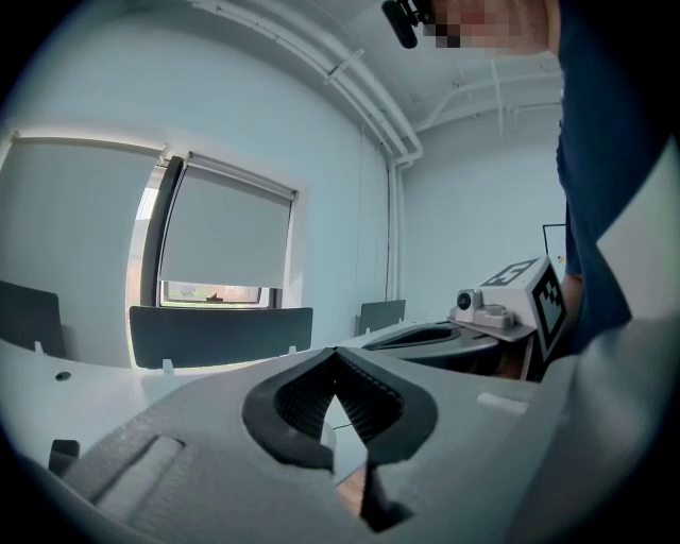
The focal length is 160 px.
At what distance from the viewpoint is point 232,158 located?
2.269ft

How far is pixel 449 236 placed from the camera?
148.3cm

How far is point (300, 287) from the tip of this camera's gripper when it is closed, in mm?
836

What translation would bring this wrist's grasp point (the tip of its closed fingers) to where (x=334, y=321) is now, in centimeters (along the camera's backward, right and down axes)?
(-97.8, -4.0, 30.3)

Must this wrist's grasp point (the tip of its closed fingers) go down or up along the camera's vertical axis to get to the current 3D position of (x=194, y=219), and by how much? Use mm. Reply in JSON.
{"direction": "up", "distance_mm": 319}

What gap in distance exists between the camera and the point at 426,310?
1.567 m

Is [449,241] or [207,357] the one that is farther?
[449,241]

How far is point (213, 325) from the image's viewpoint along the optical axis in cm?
51.3

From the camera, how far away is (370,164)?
153.9cm

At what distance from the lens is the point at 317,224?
1.008 metres

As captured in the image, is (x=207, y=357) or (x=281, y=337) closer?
(x=207, y=357)

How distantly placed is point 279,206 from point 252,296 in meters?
0.731

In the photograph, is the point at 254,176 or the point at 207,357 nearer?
the point at 207,357

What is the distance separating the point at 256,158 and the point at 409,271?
68.41 inches

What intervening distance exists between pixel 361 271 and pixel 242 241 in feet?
2.983

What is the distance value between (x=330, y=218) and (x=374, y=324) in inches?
35.30

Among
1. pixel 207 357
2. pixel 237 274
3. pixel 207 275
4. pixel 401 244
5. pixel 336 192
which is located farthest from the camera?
pixel 401 244

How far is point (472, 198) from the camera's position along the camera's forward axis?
133.0 centimetres

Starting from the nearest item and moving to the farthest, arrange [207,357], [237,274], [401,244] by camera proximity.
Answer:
[207,357]
[237,274]
[401,244]

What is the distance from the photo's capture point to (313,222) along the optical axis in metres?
0.990

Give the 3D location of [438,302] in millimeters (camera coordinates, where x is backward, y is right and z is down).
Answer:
(-1502, 1038, 333)

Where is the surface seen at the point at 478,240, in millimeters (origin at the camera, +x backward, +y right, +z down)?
(-1286, 1391, -297)

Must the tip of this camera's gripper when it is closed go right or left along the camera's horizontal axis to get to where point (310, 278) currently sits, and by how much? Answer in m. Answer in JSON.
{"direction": "left", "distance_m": 0.177}

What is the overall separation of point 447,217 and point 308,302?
1670 mm

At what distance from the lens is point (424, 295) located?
1605mm

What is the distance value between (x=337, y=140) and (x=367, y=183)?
49.1cm

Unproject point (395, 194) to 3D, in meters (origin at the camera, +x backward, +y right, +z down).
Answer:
(-1.757, 0.682, -0.905)
